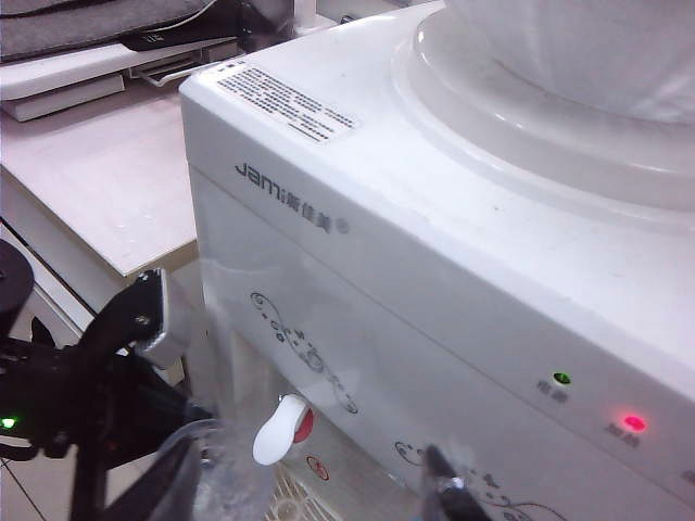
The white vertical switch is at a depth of 0.283m.
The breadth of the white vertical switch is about 0.018m.
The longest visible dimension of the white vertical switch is 0.044m.
